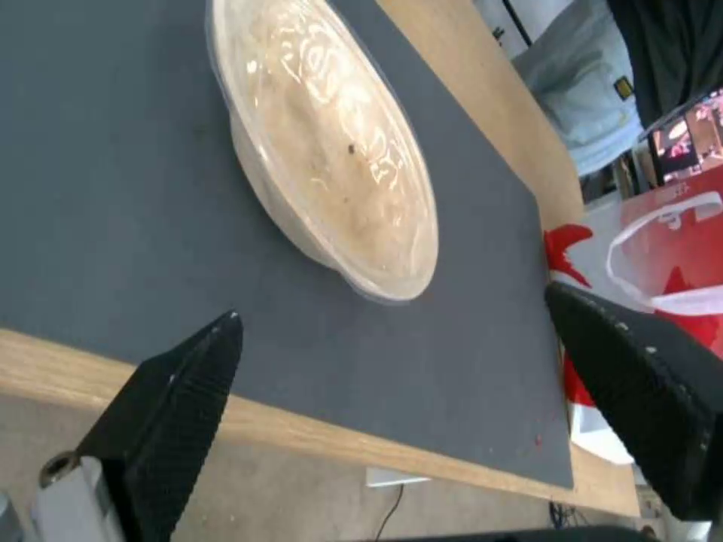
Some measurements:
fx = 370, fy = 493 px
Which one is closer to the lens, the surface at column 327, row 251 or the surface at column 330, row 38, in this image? The surface at column 327, row 251
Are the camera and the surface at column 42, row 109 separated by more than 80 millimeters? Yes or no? Yes
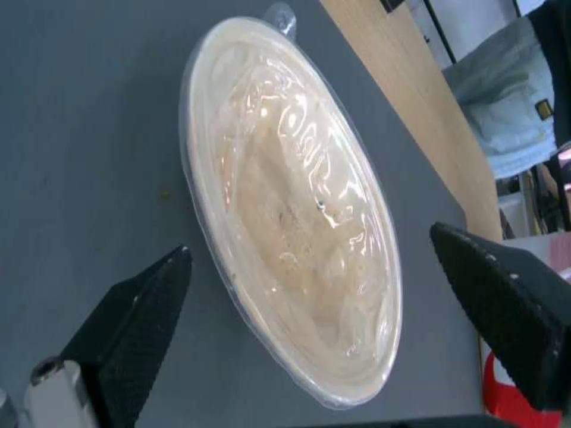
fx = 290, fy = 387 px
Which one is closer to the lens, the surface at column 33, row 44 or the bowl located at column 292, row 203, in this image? The surface at column 33, row 44
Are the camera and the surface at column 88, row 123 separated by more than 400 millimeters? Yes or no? No
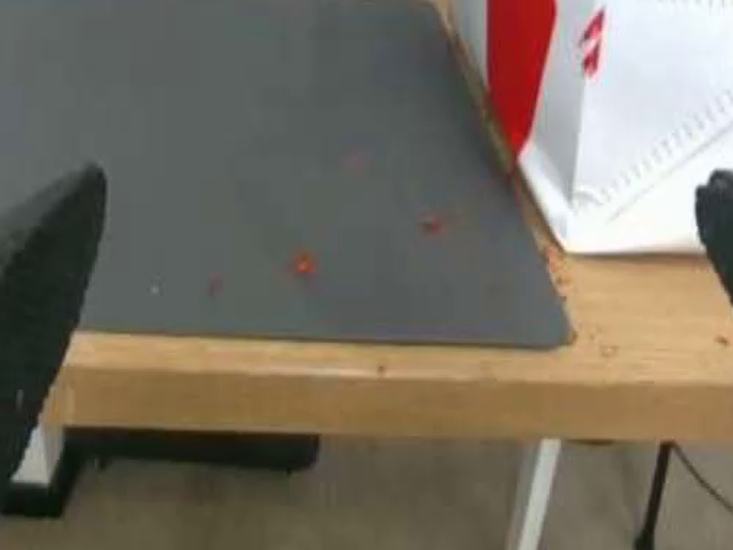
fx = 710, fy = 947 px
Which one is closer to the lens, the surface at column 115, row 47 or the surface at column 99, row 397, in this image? The surface at column 99, row 397
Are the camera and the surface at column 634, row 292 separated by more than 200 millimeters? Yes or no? Yes
